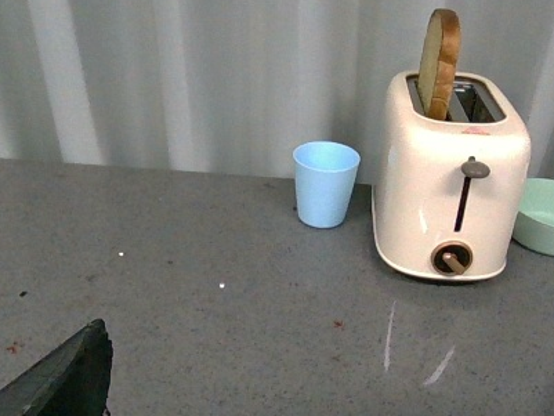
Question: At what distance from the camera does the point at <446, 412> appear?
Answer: 41.7 centimetres

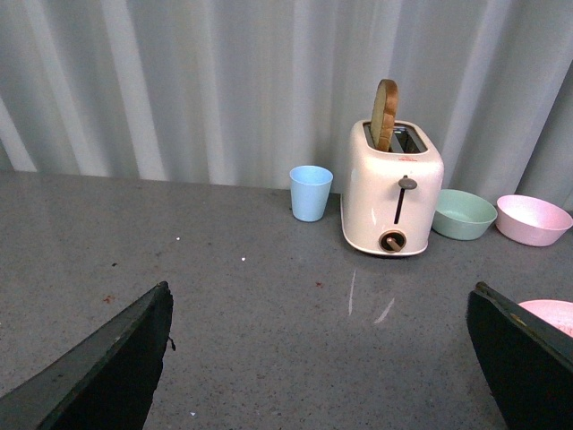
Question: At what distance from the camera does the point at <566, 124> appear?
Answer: 62.7 centimetres

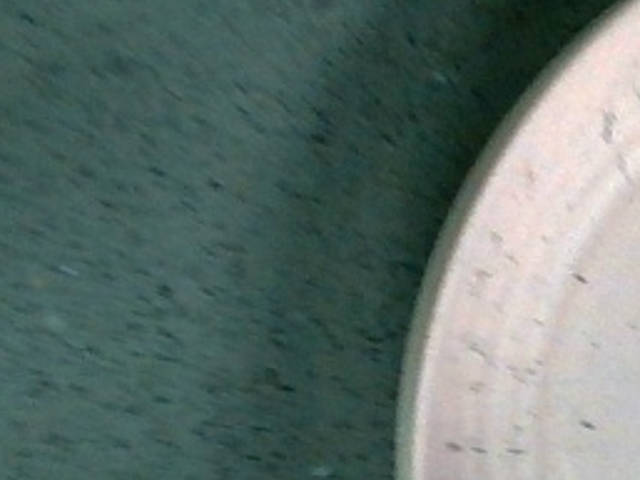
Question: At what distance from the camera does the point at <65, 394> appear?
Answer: 21.6 centimetres

